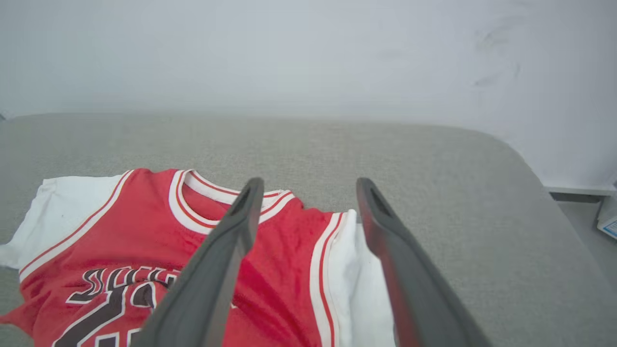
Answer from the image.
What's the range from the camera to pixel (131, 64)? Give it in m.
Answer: 0.545 m from the camera.
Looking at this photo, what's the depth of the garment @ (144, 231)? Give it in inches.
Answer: It's about 9.8 in away.
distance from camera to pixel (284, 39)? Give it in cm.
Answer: 47.2 cm, roughly.
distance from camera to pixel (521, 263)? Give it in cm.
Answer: The depth is 23.4 cm.
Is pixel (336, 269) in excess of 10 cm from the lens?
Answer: yes
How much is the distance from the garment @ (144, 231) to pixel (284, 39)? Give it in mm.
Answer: Roughly 419 mm.
